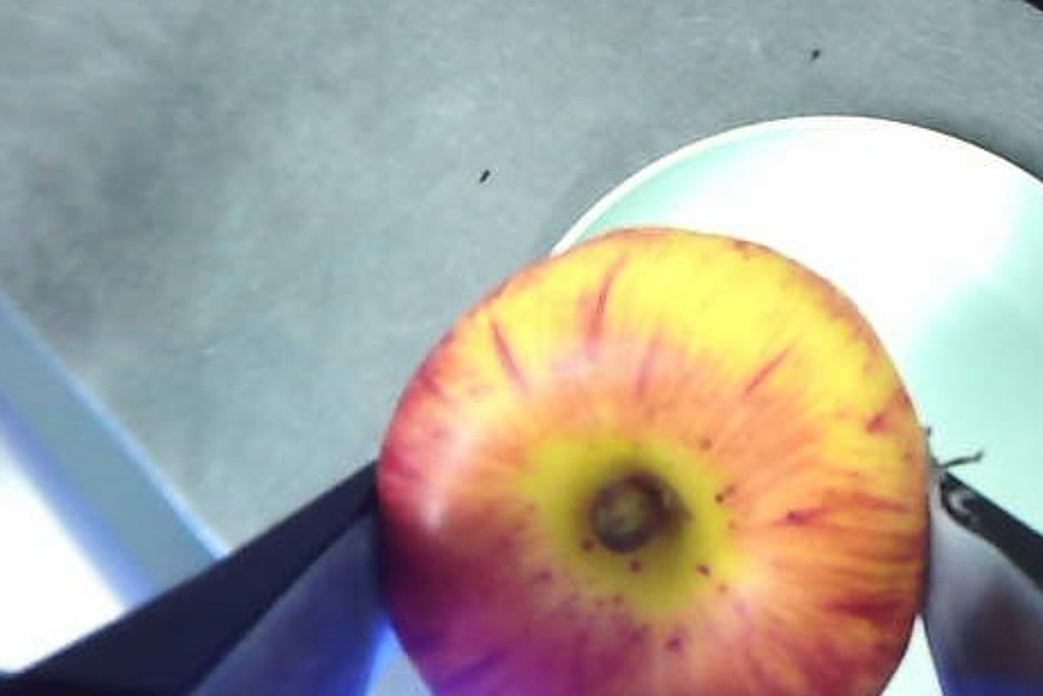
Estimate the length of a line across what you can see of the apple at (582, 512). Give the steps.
Actual size ≈ 6.2 cm
Opposite edges: (382, 520), (924, 501)
Size in pixels = √((924 − 382)² + (520 − 501)²) = 542 px
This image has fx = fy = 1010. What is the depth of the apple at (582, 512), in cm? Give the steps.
Distance = focal length × actual size ÷ size in pixels = 1010 × 6.2 ÷ 542 = 11.6 cm
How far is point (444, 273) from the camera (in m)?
0.350
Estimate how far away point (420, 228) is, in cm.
35.6
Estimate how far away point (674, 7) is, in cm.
35.6
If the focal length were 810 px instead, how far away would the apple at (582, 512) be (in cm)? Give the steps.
Distance = focal length × actual size ÷ size in pixels = 810 × 6.2 ÷ 542 = 9.3 cm
